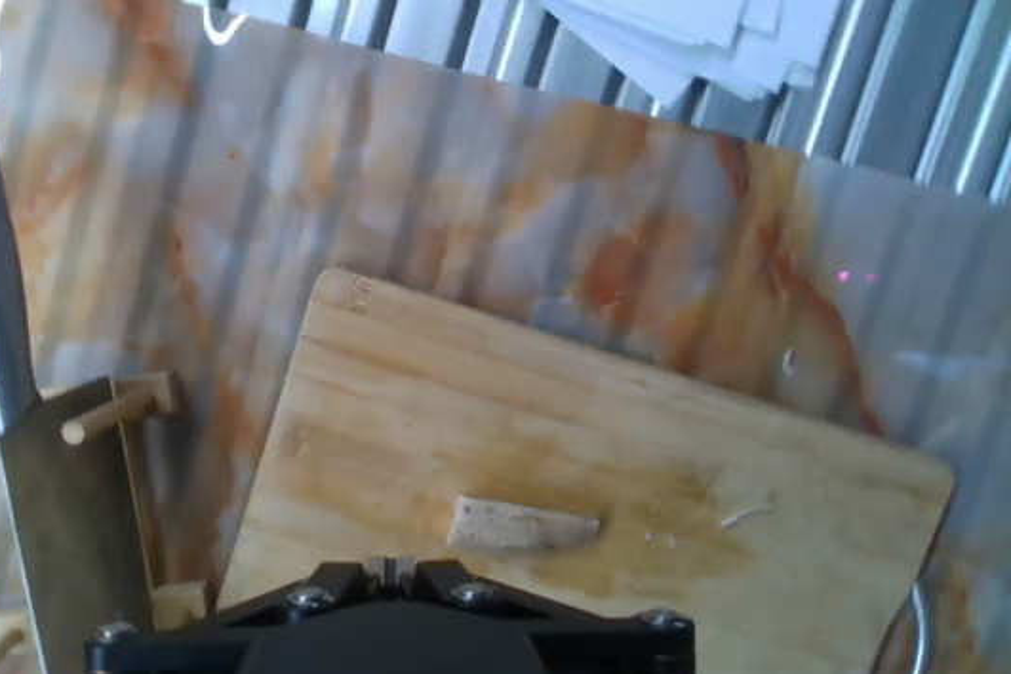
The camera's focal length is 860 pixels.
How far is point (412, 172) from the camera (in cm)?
43.5
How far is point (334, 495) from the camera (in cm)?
43.5
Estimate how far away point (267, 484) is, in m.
0.435
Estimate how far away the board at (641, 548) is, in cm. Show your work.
Real size ≈ 33.1 cm
Endpoints: (268, 433), (887, 624)
Size in pixels = √((887 - 268)² + (624 - 433)²) = 648 px
Distance from the camera = focal length × real size / size in pixels = 860 × 33.1 / 648 = 43.9 cm
